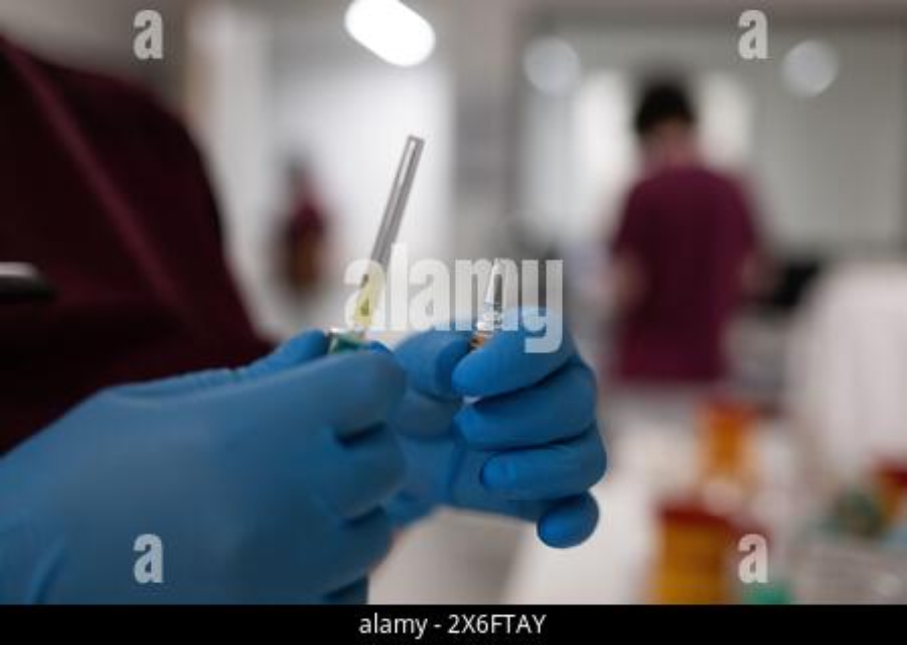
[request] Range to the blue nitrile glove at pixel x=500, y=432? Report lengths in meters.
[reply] 0.477
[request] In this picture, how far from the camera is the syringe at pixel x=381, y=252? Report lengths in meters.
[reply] 0.463
